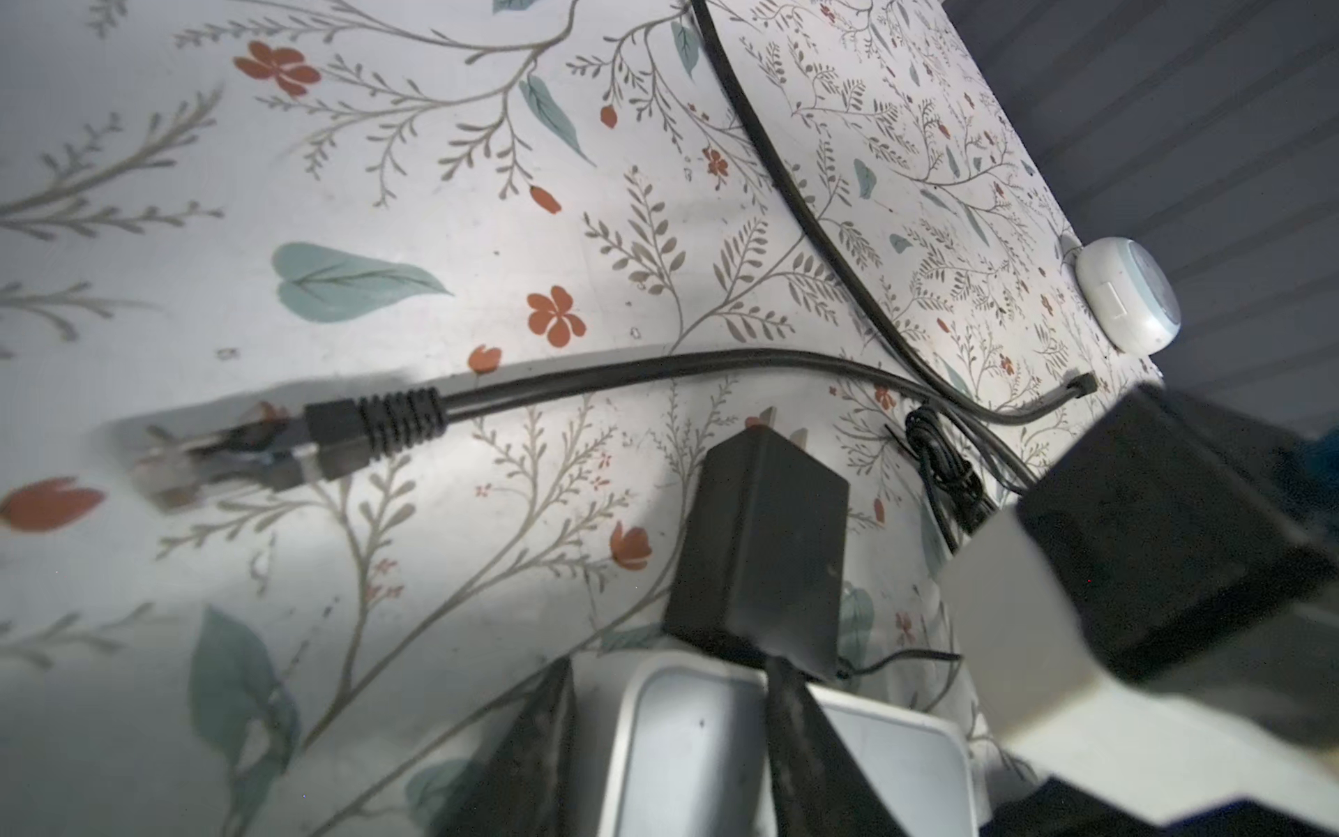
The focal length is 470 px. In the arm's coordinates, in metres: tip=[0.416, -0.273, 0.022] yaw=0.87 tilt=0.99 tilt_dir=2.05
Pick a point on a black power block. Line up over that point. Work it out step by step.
Black power block: pixel (755, 594)
Where the gripper would land: (665, 691)
Error right in the picture ≈ 0.017 m
Error up in the picture ≈ 0.017 m
Picture right, in the arm's axes = (cos(yaw), sin(yaw)) = (cos(0.87), sin(0.87)) = (0.645, 0.764)
Picture up, in the arm's axes = (-sin(yaw), cos(yaw)) = (-0.764, 0.645)
Move = error right · picture right + error up · picture up = 0.017 · (0.645, 0.764) + 0.017 · (-0.764, 0.645) = (-0.002, 0.024) m
Target = tip + move = (0.416, -0.273) + (-0.002, 0.024) = (0.414, -0.249) m
Distance to move = √((-0.002)² + 0.024²) = 0.024 m
Lined up before the move (within 0.02 m)? 0.024 ≥ 0.02, so no
